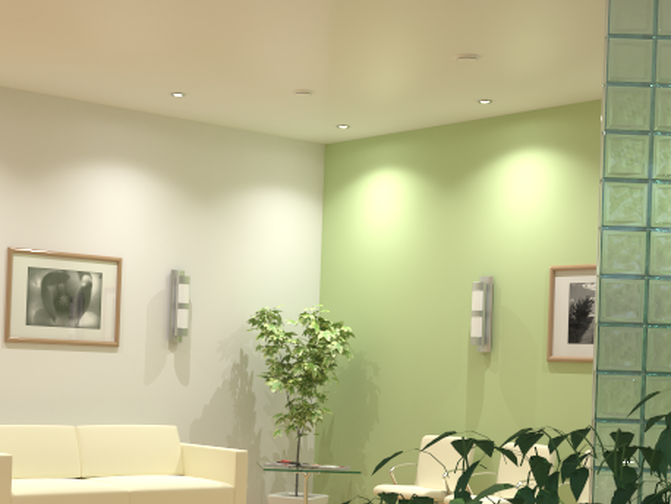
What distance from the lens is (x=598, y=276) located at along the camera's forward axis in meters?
5.54

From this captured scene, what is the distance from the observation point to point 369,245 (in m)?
11.1

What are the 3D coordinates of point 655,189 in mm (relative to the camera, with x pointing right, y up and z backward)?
(1320, 251, -5534)

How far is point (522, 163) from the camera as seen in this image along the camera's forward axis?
9960 mm

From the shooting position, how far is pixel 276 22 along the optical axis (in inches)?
299

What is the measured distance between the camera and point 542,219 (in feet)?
32.0

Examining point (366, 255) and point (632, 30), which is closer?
point (632, 30)

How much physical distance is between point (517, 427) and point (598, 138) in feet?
7.15

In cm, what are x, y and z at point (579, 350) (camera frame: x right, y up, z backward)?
(174, -71, -941)

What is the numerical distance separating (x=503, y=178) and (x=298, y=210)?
2064mm

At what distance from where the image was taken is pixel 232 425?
10767mm

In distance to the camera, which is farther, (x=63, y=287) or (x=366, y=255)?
(x=366, y=255)

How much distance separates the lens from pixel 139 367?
400 inches

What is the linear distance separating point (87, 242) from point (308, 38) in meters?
2.87

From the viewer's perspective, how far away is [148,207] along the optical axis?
1030 centimetres

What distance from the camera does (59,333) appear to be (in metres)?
9.69

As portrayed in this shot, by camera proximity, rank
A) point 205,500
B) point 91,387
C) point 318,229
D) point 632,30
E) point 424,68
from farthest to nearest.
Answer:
point 318,229
point 91,387
point 205,500
point 424,68
point 632,30

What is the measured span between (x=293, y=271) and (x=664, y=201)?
603 cm

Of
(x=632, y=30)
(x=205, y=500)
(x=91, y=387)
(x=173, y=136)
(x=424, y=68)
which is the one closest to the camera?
(x=632, y=30)

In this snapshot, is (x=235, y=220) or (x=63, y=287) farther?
(x=235, y=220)

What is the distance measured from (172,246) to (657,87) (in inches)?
219

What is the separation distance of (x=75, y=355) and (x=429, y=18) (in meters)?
4.00

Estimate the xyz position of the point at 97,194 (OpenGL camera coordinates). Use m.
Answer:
(-1.84, 0.45, -9.98)
